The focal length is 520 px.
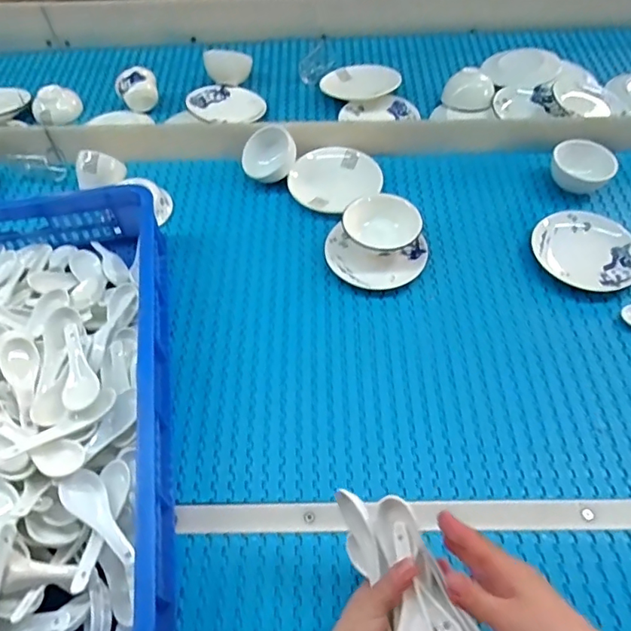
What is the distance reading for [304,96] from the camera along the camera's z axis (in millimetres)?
1016

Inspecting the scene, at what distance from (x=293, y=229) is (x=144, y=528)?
490 millimetres

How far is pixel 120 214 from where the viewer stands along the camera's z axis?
75.3 cm

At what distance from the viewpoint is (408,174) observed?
0.877 meters

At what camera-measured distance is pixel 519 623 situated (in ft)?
1.167

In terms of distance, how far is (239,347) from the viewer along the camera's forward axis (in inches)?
27.60

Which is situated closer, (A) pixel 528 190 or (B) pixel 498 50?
(A) pixel 528 190

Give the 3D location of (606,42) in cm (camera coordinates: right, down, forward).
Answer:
(61.7, -57.9, 109.9)

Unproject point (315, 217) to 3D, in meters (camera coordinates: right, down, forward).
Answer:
(0.001, -0.157, 0.826)

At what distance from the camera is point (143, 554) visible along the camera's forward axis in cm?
46.5

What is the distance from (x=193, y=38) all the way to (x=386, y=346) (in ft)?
2.852

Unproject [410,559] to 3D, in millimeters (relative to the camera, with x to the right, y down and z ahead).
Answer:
(83, 212, 450)

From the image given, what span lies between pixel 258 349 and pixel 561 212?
1.666ft

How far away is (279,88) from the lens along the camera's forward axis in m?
1.042

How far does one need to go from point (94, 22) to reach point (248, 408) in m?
0.973

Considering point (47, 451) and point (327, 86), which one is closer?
point (47, 451)

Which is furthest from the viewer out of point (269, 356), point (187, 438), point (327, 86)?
point (327, 86)

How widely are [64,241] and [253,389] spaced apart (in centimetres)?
38.8

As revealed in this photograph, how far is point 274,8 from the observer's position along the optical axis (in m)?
1.097

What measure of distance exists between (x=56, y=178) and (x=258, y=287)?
1.429 ft

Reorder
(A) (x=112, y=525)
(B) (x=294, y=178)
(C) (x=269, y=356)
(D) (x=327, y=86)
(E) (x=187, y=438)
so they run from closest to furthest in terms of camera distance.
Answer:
(A) (x=112, y=525)
(E) (x=187, y=438)
(C) (x=269, y=356)
(B) (x=294, y=178)
(D) (x=327, y=86)

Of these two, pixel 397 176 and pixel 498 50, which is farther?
pixel 498 50

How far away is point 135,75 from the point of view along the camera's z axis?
0.975m
